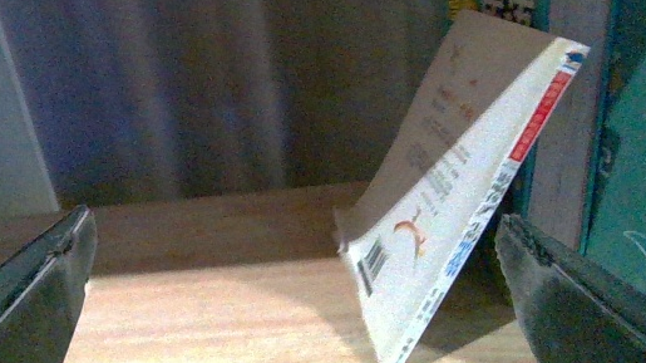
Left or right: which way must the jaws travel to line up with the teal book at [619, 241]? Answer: right
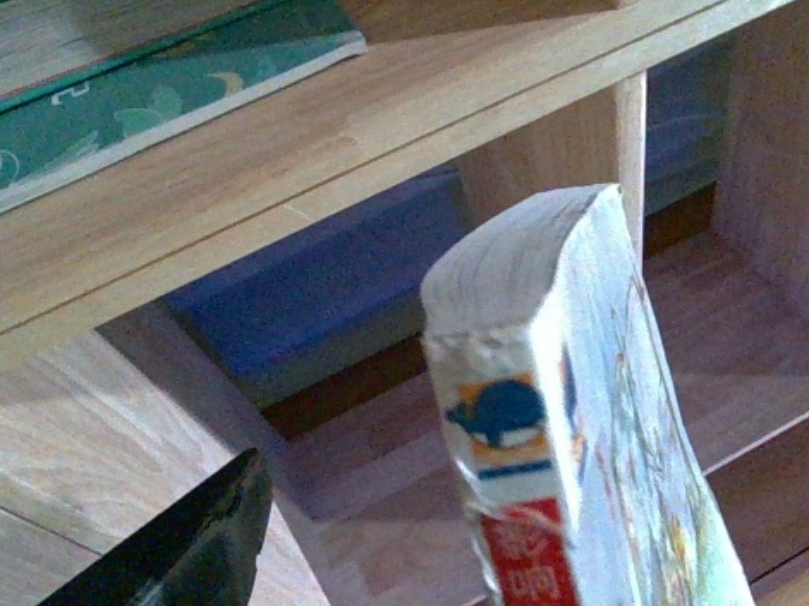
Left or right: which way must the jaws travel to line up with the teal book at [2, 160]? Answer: left
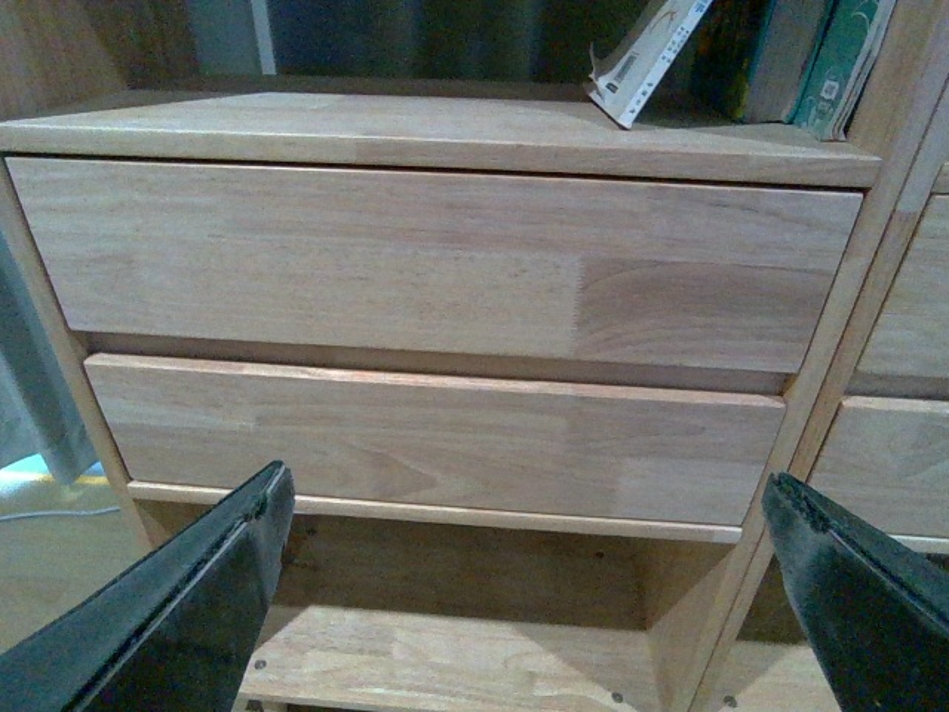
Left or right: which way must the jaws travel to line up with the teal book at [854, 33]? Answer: right
